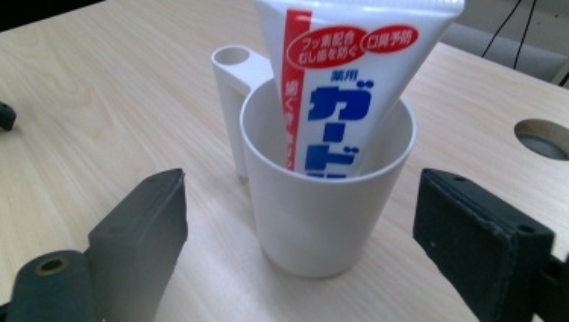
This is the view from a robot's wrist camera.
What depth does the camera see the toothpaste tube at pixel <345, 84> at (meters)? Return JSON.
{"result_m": 0.107}
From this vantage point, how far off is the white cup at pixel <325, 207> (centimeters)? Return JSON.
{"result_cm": 13.3}
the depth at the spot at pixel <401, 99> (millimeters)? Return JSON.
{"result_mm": 154}
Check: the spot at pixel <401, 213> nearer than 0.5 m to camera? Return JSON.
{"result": true}
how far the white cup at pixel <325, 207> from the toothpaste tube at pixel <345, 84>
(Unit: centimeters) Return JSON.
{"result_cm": 5.1}
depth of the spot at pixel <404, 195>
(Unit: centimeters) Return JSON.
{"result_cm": 23.8}
